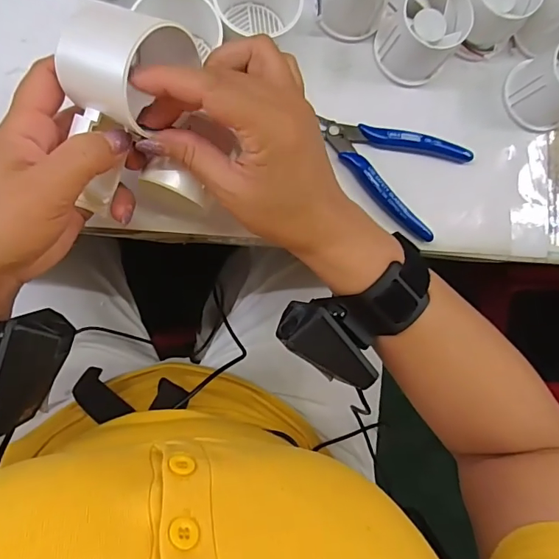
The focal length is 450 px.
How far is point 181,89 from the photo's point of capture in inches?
8.06

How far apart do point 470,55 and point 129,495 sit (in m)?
0.38

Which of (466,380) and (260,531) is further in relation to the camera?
(466,380)

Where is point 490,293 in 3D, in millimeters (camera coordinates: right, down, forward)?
(465, 29, 1003)

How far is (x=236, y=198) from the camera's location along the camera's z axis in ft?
0.78

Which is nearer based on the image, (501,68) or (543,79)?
(543,79)

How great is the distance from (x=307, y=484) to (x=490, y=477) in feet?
0.48

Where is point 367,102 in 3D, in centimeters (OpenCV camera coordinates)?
(6.9, -13.9, 34.1)

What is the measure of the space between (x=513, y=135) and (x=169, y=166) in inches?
10.92

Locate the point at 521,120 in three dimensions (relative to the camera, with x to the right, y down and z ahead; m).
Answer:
(0.195, -0.129, 0.357)

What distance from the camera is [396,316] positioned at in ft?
0.87

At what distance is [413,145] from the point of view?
0.34m

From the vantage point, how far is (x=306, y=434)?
1.300ft

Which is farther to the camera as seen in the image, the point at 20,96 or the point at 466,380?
the point at 466,380

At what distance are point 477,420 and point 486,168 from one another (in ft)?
0.62

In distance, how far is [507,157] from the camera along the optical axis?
1.168 ft

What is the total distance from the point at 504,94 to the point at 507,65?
0.02 m

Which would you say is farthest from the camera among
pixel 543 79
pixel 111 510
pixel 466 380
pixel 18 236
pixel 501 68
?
pixel 501 68

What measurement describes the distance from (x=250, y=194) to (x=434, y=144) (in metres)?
0.18

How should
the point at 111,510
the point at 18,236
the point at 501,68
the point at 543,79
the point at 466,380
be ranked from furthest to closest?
the point at 501,68 → the point at 543,79 → the point at 466,380 → the point at 18,236 → the point at 111,510

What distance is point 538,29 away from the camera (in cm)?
33.6

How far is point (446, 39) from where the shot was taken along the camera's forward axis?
1.033 feet

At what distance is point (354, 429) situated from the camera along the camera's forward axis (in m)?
0.44
